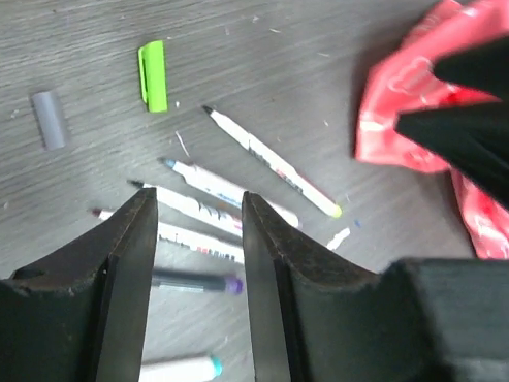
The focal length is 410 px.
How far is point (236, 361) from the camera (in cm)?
27.1
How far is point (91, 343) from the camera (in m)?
0.072
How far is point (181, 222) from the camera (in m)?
0.253
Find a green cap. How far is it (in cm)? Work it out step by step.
Pixel: (152, 53)
Endpoints: (151, 43), (154, 112)
Span in pixels = sqrt((154 - 151)^2 + (112 - 43)^2) = 69 px
Real span ≈ 4.0 cm
Distance from the camera = focal length * real span / span in pixels = 410 * 4.0 / 69 = 23.8 cm
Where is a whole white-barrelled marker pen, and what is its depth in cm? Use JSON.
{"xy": [243, 137], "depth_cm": 26.9}
